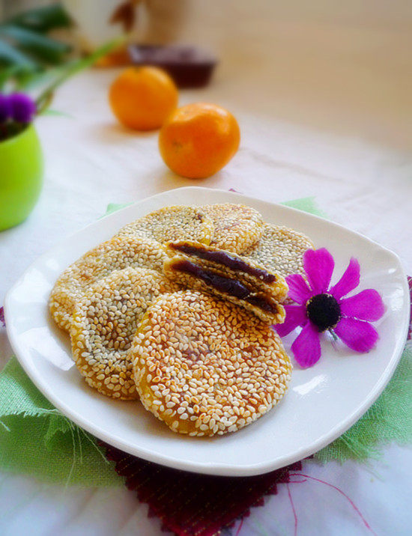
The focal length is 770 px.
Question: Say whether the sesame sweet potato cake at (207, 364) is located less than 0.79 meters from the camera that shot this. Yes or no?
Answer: yes

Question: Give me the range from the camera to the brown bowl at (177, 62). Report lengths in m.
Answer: 0.726

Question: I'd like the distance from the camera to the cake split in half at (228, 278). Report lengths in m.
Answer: 0.373

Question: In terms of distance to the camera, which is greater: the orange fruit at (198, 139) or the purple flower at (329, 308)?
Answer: orange fruit

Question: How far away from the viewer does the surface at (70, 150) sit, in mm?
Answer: 626

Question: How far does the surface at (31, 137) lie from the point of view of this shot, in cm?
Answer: 47.9

